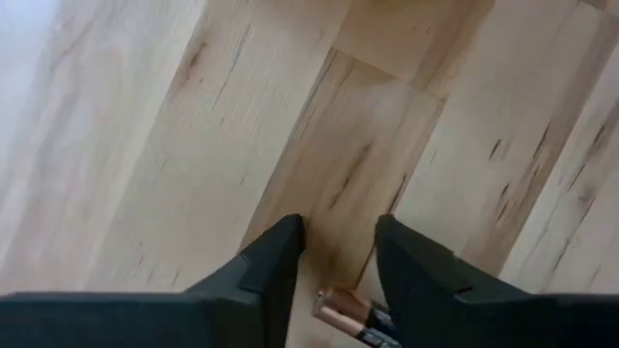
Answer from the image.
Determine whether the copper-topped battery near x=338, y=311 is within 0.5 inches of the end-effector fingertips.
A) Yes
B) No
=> B
